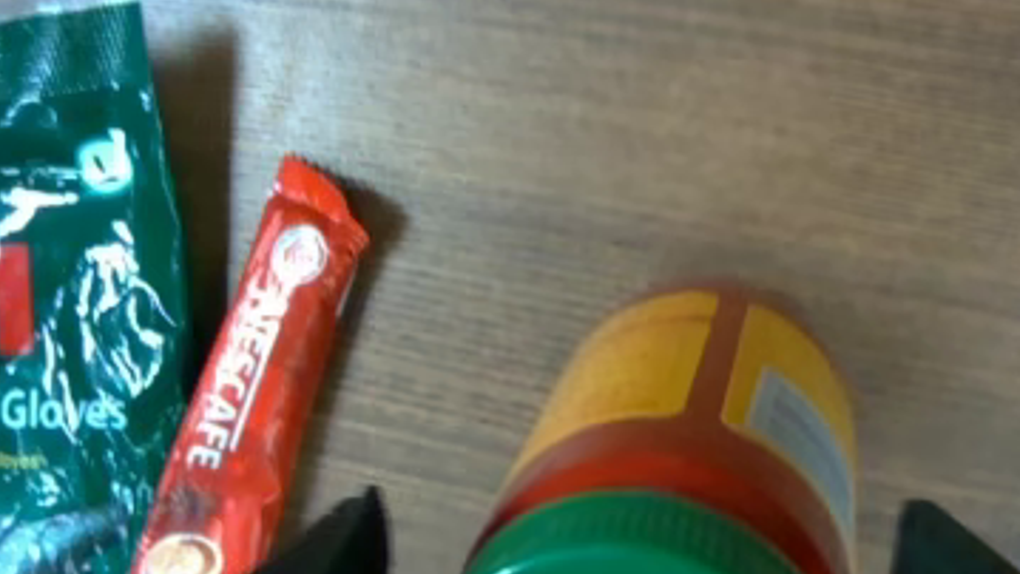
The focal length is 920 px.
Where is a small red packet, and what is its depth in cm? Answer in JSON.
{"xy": [223, 495], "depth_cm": 22.8}
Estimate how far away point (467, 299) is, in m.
0.238
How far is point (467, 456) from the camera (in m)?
0.238
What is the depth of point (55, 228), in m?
0.236
